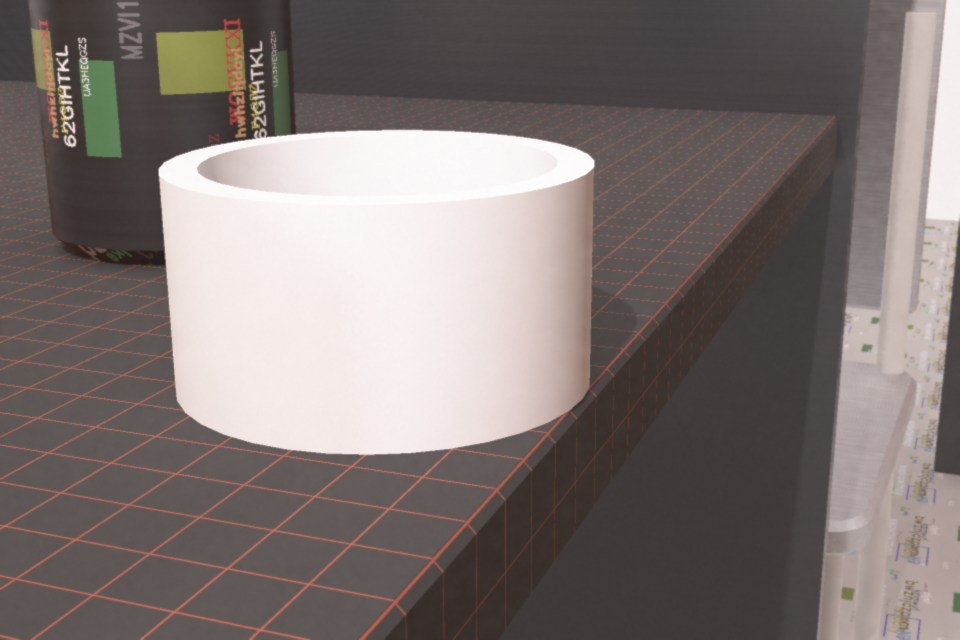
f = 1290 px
Estimate the distance from the camera to pixel (675,318).
34.9 centimeters.
whats closer to the camera pixel (923,9) or pixel (297,386)
Pixel (297,386).
Guess how far pixel (168,250) is from the lens.
26.0 centimeters.
Along the viewing direction, how far away is pixel (44,517)?
21.8 centimeters.
Estimate the camera's range to pixel (441,314).
23.8 centimeters.
Guess how far pixel (218,320) is from the lens.
24.7 centimeters.
Measure pixel (923,9) to pixel (168,250), straight line.
111.9 centimeters.
